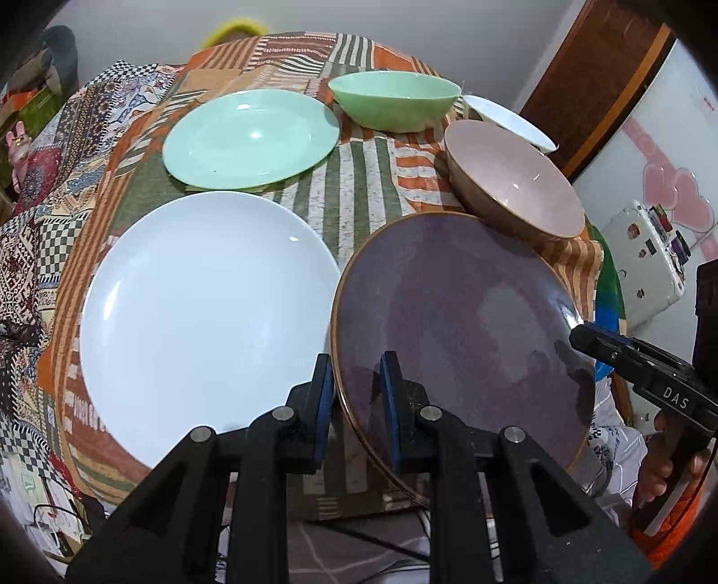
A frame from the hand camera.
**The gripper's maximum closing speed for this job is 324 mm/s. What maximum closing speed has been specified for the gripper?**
324 mm/s

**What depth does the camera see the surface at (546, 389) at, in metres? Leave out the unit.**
0.145

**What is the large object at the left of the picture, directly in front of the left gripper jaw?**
It is a large, round white plate.

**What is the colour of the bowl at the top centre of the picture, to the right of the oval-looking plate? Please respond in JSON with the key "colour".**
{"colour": "green"}

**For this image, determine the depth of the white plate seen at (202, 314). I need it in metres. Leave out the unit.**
0.155

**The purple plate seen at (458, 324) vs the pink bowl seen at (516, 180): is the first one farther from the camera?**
no

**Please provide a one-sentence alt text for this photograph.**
A gripper reaches towards an assortment of plates and bowls arranged on a patterned cloth.

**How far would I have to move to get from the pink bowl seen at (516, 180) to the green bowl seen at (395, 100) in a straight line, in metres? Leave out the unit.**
0.153

